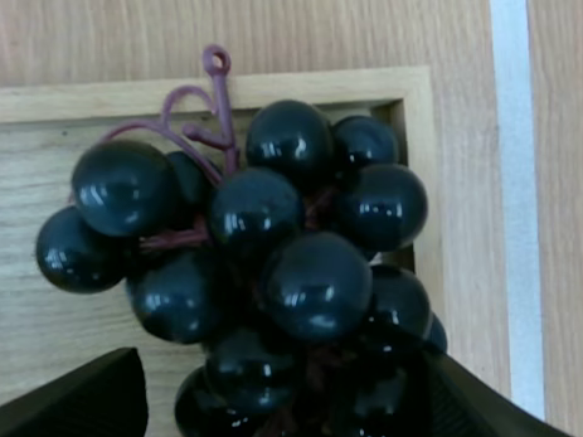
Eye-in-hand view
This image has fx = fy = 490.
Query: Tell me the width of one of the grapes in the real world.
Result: 2.1 cm
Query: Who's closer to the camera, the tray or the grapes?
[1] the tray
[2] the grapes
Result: [2]
